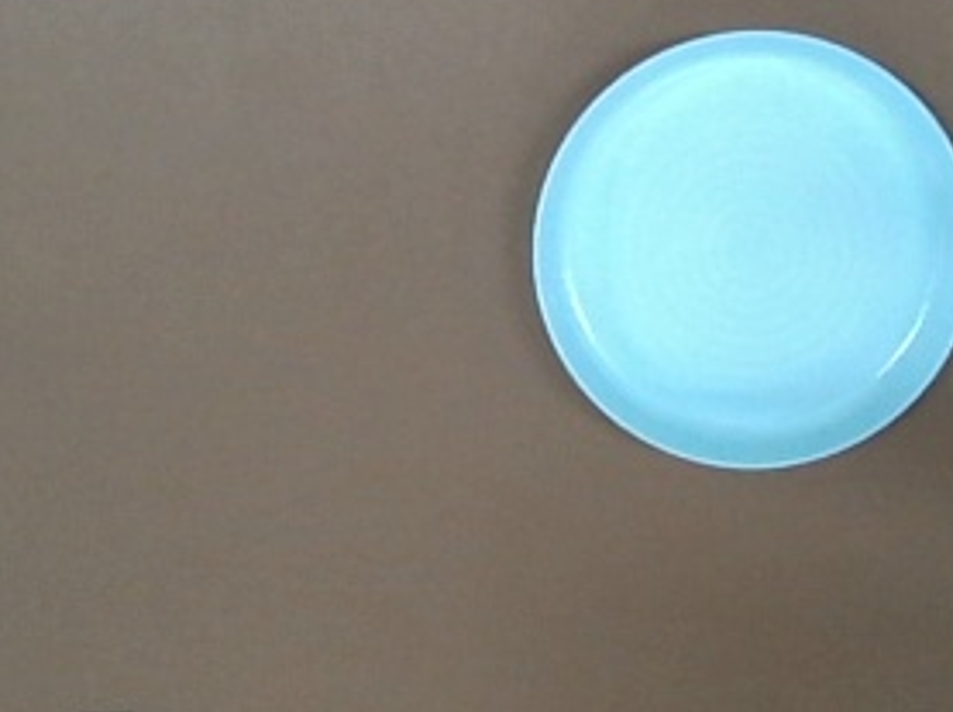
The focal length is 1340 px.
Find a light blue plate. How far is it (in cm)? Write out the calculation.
Pixel: (755, 211)
Endpoints: (755, 32), (755, 466)
Size in pixels = 466 − 32 = 434 px
Physical size ≈ 18.5 cm
Distance from the camera = focal length × physical size / size in pixels = 1340 × 18.5 / 434 = 57.1 cm
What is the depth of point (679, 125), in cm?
56.5
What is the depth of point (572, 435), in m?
0.60
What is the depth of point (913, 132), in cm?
55.6
